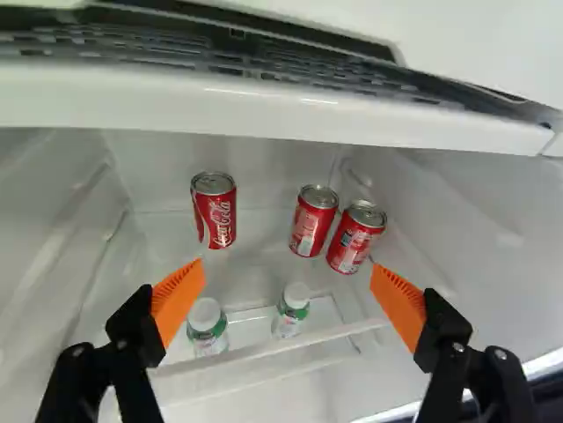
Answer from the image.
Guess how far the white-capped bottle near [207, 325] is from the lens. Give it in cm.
27.1 centimetres
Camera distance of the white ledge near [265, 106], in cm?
6.9 centimetres
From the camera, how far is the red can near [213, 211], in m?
0.272 metres
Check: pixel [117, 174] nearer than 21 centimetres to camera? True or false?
false
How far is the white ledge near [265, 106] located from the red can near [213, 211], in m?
0.224 metres
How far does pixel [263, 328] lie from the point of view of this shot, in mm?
395 millimetres
